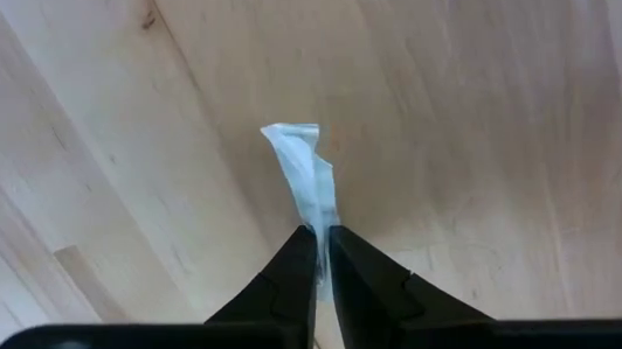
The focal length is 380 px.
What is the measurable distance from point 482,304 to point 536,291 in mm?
14

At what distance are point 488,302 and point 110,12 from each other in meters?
0.128

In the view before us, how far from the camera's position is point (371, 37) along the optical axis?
0.087 meters

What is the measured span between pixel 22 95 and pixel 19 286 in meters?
0.086

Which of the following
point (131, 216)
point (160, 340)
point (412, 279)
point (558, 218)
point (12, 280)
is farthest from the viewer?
point (12, 280)

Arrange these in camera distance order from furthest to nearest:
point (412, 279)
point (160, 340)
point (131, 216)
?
1. point (131, 216)
2. point (412, 279)
3. point (160, 340)

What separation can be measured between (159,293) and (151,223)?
0.030 metres

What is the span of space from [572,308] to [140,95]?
0.131 metres

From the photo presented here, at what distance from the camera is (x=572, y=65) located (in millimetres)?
82

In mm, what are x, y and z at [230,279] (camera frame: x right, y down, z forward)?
(-26, 35, 124)

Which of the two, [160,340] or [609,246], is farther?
[609,246]

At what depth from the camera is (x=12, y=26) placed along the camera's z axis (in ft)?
0.336

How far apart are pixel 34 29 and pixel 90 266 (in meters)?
0.081

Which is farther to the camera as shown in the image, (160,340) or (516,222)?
(516,222)

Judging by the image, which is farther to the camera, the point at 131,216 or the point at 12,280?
the point at 12,280

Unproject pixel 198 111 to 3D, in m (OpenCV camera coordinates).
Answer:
(-0.030, -0.017, 0.102)

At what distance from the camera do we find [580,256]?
98 millimetres

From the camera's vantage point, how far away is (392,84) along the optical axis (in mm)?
90

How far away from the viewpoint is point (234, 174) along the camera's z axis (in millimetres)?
107

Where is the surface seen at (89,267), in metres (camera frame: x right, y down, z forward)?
(-0.081, 0.034, 0.135)

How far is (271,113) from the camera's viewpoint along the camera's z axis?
9.8cm

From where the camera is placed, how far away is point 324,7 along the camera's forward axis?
0.086m

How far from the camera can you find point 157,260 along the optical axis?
127 millimetres
